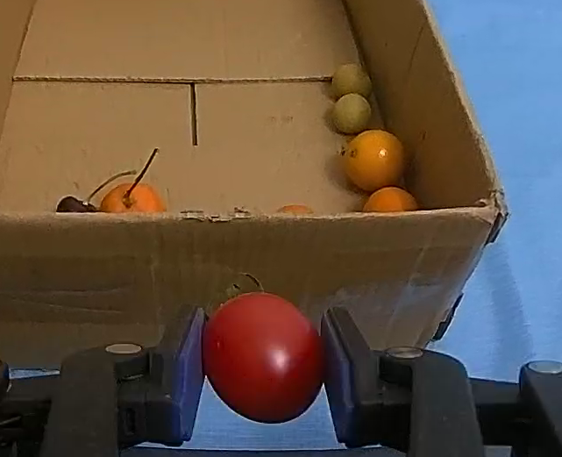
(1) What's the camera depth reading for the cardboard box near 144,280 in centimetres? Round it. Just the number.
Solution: 30
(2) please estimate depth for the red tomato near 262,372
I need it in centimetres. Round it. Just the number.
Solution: 13
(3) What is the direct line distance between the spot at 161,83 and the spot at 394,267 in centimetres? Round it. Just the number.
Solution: 25
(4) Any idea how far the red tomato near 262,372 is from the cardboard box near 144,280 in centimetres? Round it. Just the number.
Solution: 18
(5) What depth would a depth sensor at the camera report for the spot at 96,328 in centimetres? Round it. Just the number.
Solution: 32
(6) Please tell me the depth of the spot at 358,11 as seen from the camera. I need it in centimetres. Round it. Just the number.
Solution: 50
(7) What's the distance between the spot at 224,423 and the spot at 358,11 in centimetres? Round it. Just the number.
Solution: 33
